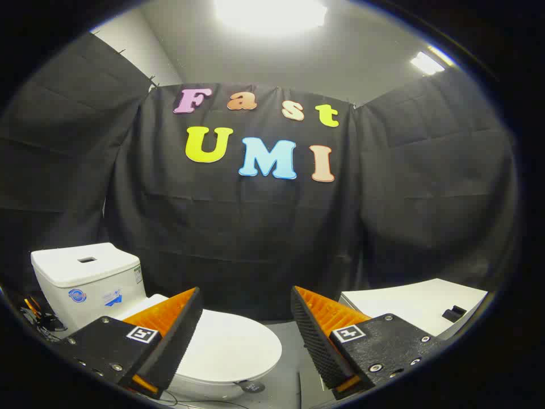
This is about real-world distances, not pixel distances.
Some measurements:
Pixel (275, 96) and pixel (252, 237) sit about 123.7 cm from each other.
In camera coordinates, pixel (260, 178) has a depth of 115.3 cm.
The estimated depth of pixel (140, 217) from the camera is 97.4 cm.
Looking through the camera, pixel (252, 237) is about 110.9 cm away.
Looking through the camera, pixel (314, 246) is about 119.2 cm away.
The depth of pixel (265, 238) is 112.7 cm.
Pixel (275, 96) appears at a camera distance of 125.0 cm.
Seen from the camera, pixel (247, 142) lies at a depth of 115.8 cm.
